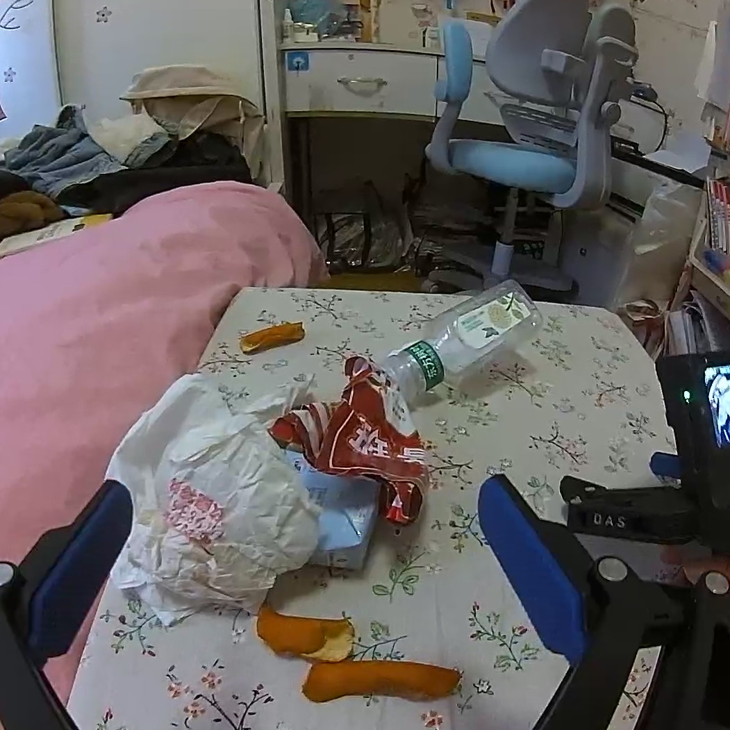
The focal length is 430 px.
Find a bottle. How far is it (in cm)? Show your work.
Location: (496, 319)
Edge pixels: (444, 312), (479, 368)
Size in pixels = sqrt((479 - 444)^2 + (368 - 312)^2) = 66 px
True size: about 5.4 cm
Distance = focal length * true size / size in pixels = 430 * 5.4 / 66 = 35.2 cm
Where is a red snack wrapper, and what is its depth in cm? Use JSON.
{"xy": [365, 432], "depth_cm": 25.3}
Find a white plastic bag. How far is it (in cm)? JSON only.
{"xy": [226, 517], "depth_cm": 19.1}
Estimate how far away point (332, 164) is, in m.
1.579
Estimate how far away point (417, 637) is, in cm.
19.4
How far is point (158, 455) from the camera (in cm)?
24.1
